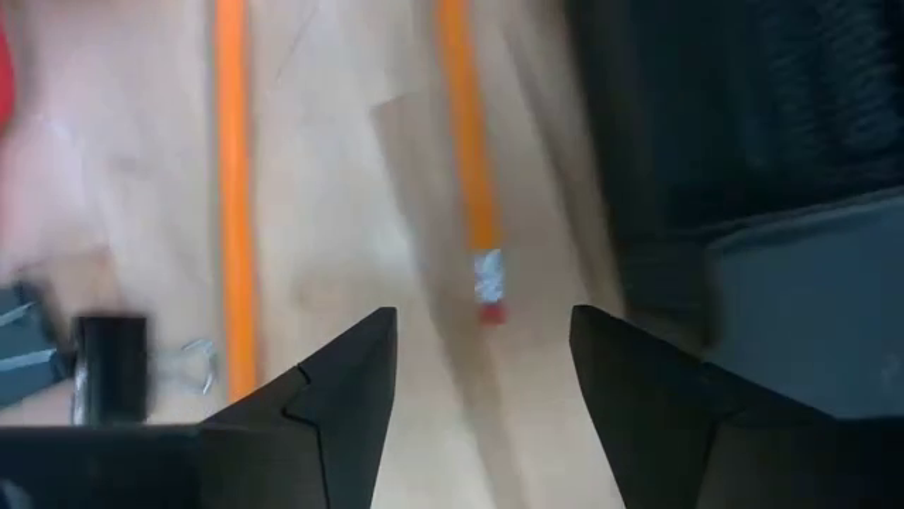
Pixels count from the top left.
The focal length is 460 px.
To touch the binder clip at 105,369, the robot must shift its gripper 108 millimetres to the left, 20 millimetres down and 12 millimetres forward.
